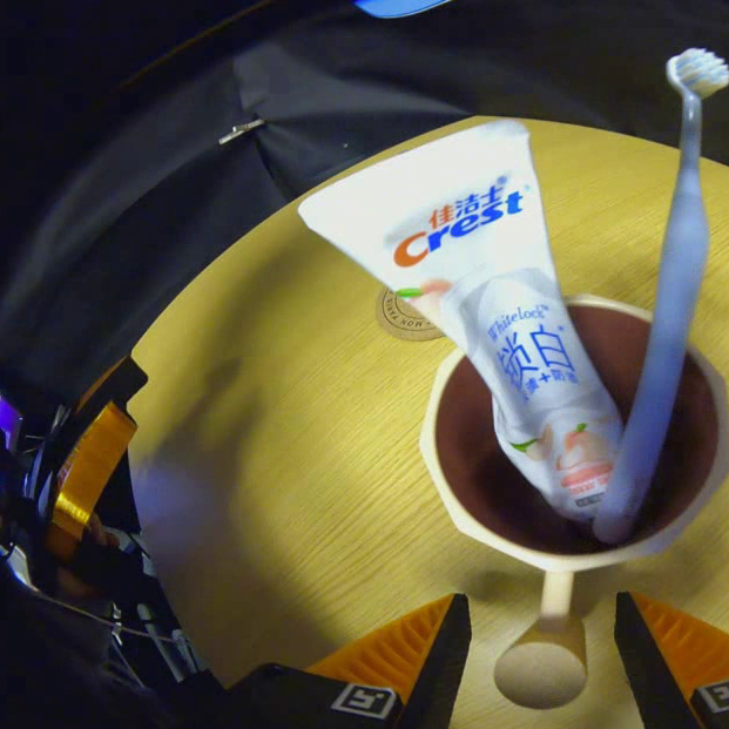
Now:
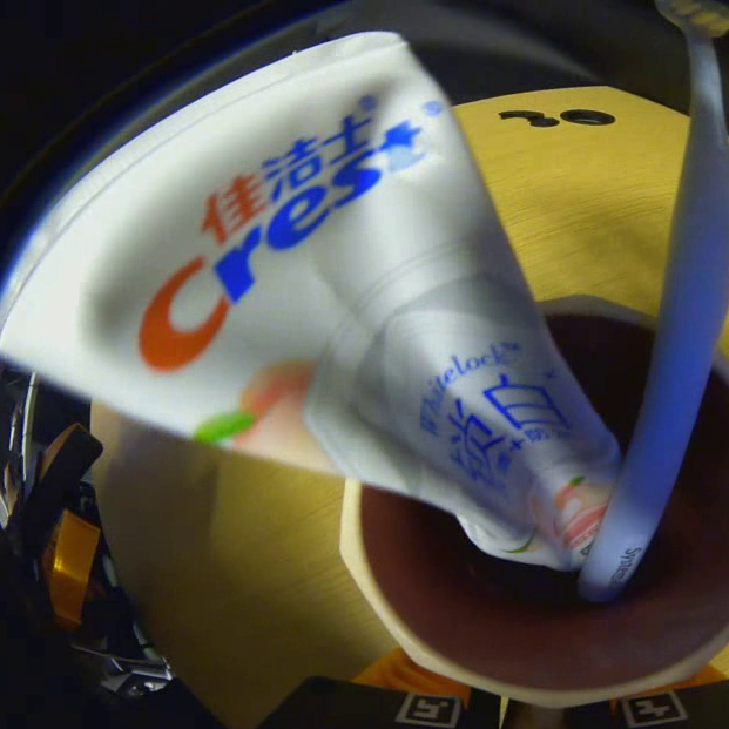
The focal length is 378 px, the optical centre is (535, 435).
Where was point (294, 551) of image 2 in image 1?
[285, 384]
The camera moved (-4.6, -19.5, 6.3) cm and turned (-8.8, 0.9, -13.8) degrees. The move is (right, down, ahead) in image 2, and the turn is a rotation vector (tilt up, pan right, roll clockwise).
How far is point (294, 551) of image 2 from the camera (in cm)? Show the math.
Same point in image 1: (285, 384)
Lens distortion: too large to triangulate
Estimated depth ≈ 16.3 cm
